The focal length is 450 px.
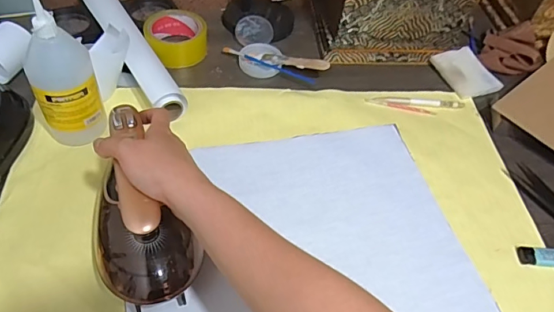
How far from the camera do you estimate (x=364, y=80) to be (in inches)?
29.31

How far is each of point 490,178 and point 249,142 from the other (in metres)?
0.333

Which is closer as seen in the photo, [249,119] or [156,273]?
[156,273]

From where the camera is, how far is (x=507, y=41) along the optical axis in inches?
31.07

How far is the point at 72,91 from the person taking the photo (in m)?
0.524

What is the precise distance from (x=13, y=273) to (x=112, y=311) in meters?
0.123

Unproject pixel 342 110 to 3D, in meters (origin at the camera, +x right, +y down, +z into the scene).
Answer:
(0.097, -0.067, 0.681)

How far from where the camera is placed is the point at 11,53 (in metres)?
0.617

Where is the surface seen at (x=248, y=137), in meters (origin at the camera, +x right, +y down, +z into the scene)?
(-0.042, -0.026, 0.632)

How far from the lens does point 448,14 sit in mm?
726

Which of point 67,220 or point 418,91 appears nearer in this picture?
point 67,220

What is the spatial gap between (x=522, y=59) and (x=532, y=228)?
326 mm

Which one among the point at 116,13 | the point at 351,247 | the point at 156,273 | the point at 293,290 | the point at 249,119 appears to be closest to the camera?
the point at 293,290

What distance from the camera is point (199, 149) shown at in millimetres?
607

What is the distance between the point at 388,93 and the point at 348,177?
0.603 ft

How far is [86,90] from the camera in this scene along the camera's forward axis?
1.761 feet

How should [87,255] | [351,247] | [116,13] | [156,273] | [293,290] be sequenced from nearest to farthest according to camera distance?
[293,290], [156,273], [87,255], [351,247], [116,13]

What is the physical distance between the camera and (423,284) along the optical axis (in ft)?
1.702

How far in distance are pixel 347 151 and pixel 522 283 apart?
263 mm

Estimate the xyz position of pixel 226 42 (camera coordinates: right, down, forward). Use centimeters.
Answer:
(-8.7, -19.0, 76.1)

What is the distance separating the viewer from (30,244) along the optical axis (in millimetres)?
489

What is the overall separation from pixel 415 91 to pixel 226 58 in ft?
1.004
